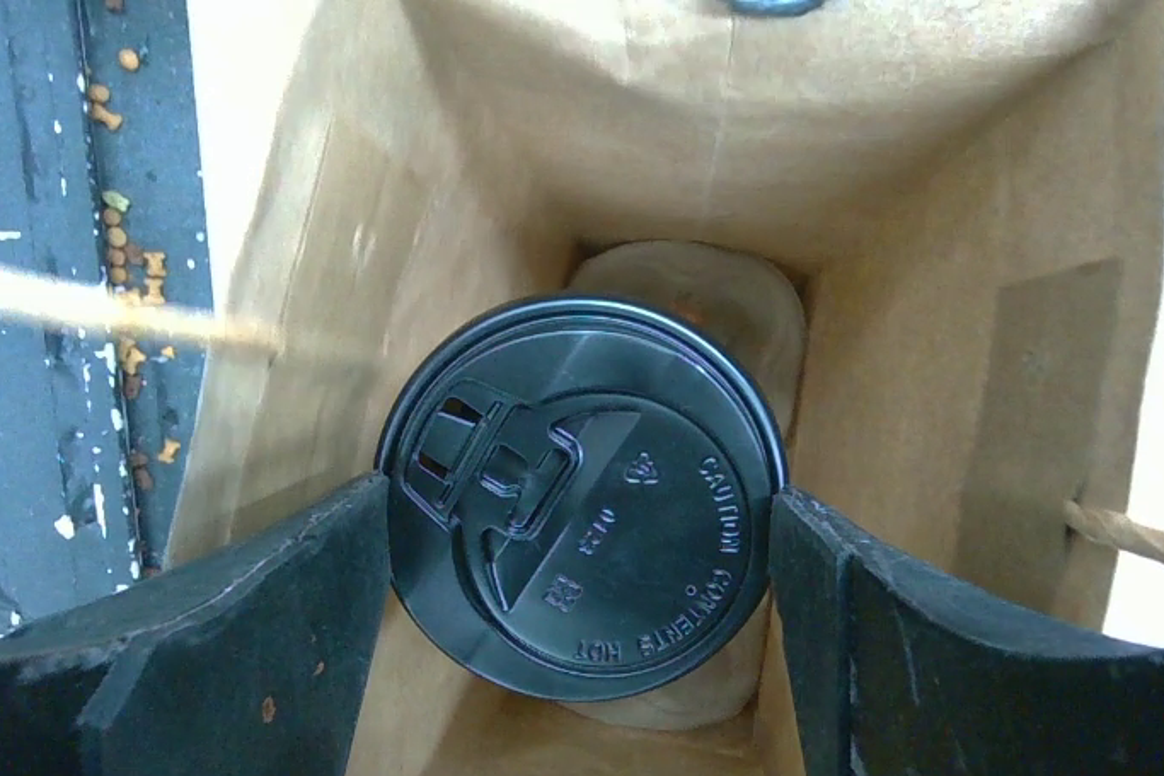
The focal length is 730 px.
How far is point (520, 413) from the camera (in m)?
0.140
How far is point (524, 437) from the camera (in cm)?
14.1
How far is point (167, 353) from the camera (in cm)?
28.8
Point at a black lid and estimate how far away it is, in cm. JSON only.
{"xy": [583, 464], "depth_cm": 14.2}
